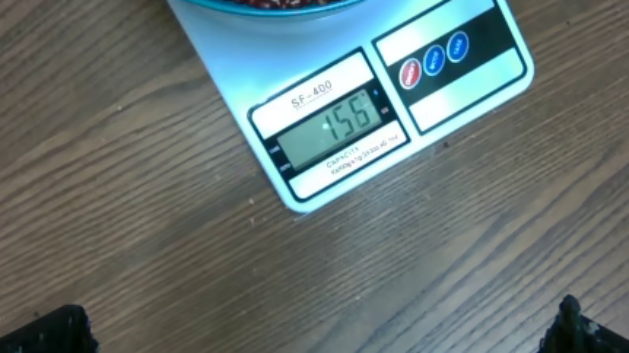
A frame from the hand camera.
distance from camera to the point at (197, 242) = 26.1cm.
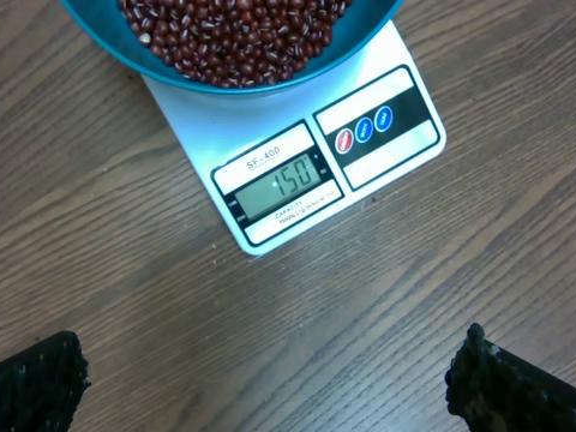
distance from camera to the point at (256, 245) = 24.6cm.
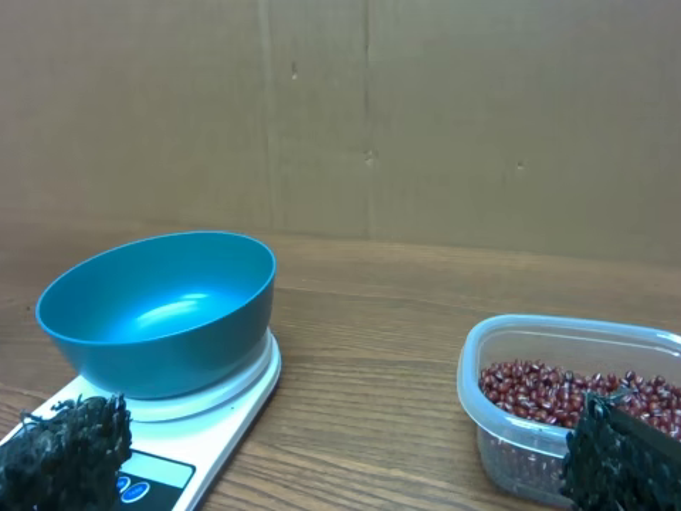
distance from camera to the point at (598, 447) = 8.5cm.
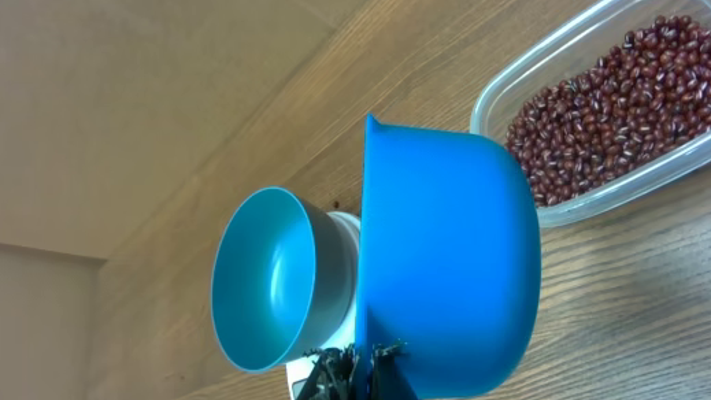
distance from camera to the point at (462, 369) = 10.1cm.
